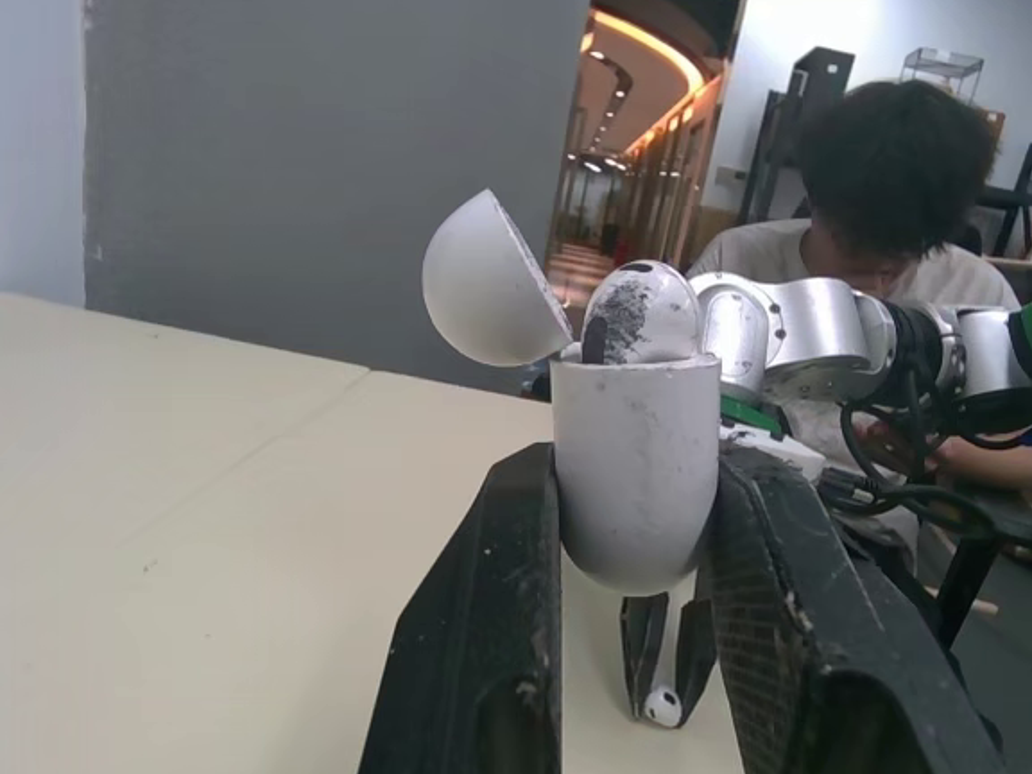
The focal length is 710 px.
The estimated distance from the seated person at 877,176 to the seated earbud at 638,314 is 0.83 metres.
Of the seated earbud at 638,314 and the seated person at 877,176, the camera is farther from the seated person.
